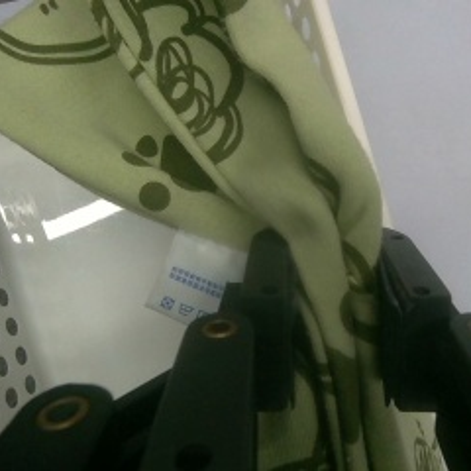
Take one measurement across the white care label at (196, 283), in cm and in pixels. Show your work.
Real size: about 2.5 cm
Endpoints: (180, 322), (213, 244)
Size in the image = sqrt((213 - 180)^2 + (322 - 244)^2) = 85 px
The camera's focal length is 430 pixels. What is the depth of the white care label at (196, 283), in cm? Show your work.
Distance from the camera = focal length * real size / size in the image = 430 * 2.5 / 85 = 12.6 cm
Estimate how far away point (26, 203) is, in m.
0.207
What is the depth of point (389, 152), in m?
0.241
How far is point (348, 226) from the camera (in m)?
0.089
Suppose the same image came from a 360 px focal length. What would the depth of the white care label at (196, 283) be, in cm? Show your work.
Distance from the camera = focal length * real size / size in the image = 360 * 2.5 / 85 = 10.6 cm
